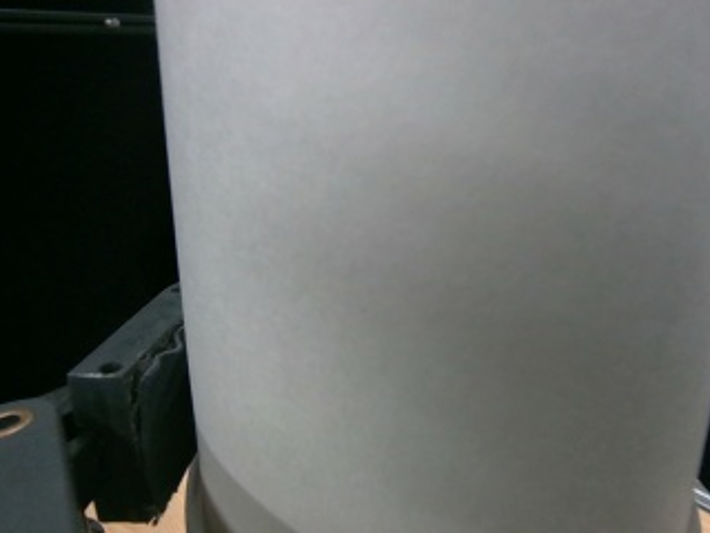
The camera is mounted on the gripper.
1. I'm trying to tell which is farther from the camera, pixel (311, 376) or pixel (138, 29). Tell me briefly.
When pixel (311, 376) and pixel (138, 29) are compared by camera distance, the farther is pixel (138, 29).
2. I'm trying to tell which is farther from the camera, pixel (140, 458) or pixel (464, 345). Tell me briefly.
When pixel (140, 458) and pixel (464, 345) are compared by camera distance, the farther is pixel (140, 458).
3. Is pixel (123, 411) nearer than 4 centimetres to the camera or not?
no
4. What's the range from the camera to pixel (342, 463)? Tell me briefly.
Measured from the camera, pixel (342, 463) is 5.4 centimetres away.
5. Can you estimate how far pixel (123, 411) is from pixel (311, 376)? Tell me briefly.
The distance of pixel (311, 376) from pixel (123, 411) is about 3.0 centimetres.
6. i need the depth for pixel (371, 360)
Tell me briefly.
From where the picture was taken, pixel (371, 360) is about 5.0 centimetres away.
